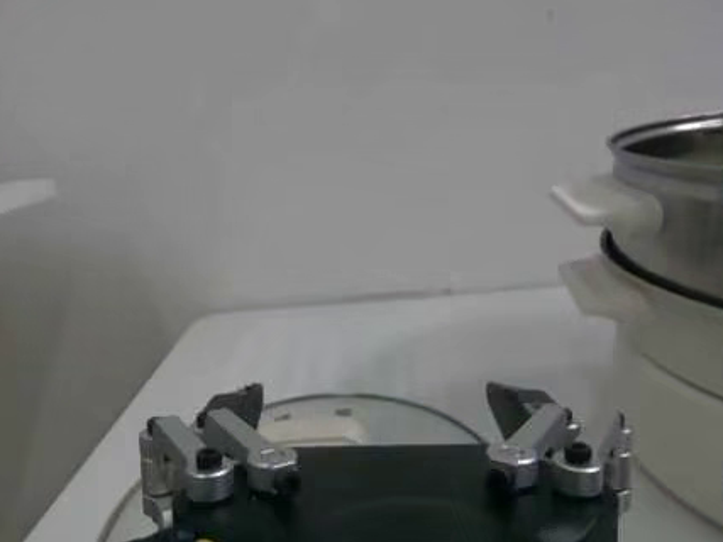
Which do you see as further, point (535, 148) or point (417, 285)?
point (417, 285)

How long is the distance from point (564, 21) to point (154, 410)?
59.6 cm

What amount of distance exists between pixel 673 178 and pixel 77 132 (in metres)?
0.659

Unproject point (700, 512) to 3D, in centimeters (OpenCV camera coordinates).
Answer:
(20.2, 14.3, 33.5)

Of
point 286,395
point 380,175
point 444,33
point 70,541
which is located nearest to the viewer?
point 70,541

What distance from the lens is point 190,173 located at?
69.2cm

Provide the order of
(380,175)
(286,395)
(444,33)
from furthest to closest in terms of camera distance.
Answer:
(380,175) > (444,33) > (286,395)

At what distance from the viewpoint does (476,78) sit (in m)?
0.641

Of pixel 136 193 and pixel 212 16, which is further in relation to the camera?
pixel 136 193

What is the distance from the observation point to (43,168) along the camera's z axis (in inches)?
27.48

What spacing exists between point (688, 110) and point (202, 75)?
0.569 meters

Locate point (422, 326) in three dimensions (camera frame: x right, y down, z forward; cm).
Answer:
(7.1, 6.4, 64.9)

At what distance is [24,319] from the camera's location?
30.40 inches

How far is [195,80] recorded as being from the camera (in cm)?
65.5

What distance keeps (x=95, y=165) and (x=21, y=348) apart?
305 mm

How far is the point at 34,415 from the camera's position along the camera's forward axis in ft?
2.713

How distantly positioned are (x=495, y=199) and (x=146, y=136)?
438 millimetres

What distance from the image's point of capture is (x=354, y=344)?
61.8 cm

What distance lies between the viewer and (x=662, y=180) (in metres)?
0.305

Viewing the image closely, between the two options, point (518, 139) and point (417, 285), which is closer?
point (518, 139)

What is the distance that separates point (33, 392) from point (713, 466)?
0.850 meters

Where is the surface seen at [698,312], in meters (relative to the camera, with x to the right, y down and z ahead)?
(0.179, 0.022, 0.299)

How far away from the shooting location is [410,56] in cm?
63.6
